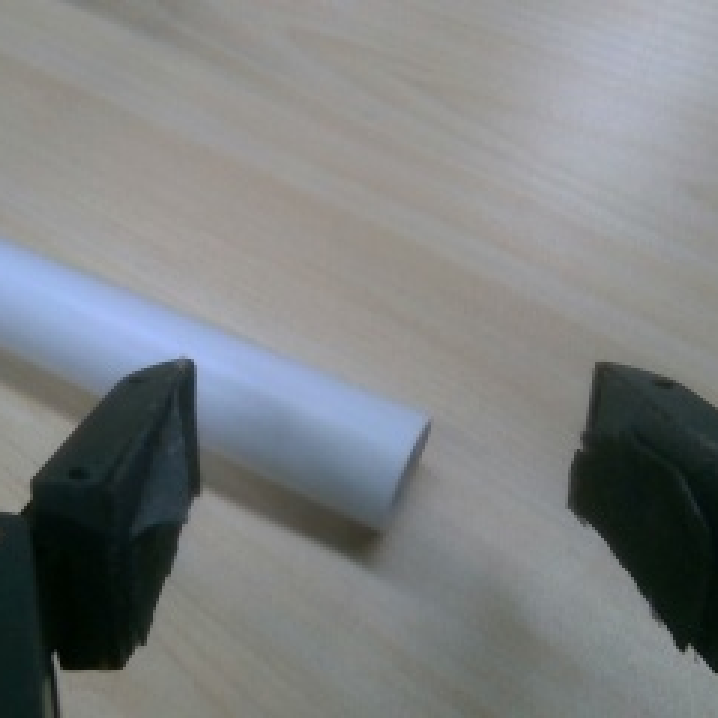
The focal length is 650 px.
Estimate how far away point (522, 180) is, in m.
0.20
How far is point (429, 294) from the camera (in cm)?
17.5
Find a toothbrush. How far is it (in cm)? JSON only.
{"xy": [321, 435], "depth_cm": 13.3}
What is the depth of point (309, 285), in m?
0.18
